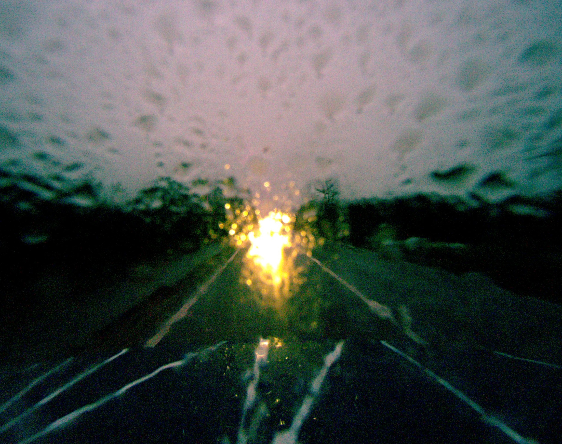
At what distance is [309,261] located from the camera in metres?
9.49

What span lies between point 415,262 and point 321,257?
398cm

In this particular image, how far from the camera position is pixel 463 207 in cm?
4041

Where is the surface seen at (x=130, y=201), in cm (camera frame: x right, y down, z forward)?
(-4744, -624, 6910)

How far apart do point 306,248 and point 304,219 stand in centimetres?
4617

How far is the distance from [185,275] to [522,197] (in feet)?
182

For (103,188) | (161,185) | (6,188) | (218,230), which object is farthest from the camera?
(103,188)

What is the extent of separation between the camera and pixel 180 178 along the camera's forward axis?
235 feet

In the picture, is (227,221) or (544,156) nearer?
(544,156)

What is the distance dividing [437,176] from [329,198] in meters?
35.7

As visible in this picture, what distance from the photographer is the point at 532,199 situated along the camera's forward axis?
40.5 meters

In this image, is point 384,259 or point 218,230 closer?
point 384,259

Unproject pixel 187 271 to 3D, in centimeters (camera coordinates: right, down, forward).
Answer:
(-363, 193, 869)

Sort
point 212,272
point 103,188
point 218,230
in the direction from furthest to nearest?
point 103,188 → point 218,230 → point 212,272

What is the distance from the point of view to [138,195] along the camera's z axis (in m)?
64.6

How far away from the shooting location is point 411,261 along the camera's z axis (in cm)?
1054

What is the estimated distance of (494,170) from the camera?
6.57 ft

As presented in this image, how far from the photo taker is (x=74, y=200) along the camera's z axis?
4945cm

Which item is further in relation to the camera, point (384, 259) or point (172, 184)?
point (172, 184)

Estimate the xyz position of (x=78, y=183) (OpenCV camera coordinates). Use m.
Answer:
(-47.60, -9.02, 50.90)

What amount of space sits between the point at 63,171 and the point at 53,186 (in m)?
3.90

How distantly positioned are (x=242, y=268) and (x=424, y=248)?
1985 centimetres

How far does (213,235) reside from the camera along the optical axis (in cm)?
2662
